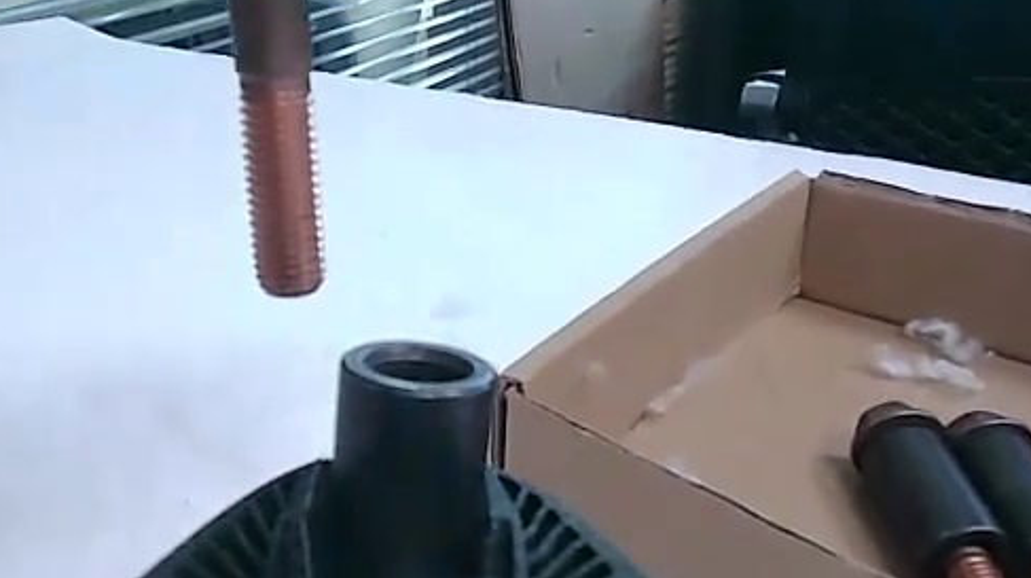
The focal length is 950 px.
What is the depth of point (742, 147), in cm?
46.3
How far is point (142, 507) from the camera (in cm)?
24.3
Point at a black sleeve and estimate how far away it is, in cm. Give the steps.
Location: (411, 490)
Endpoints: (316, 495), (487, 508)
Span in pixels = √((487 − 316)² + (508 − 495)²) = 171 px
True span ≈ 2.2 cm
Depth = focal length × true span / span in pixels = 950 × 2.2 / 171 = 12.2 cm
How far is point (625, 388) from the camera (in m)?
0.230
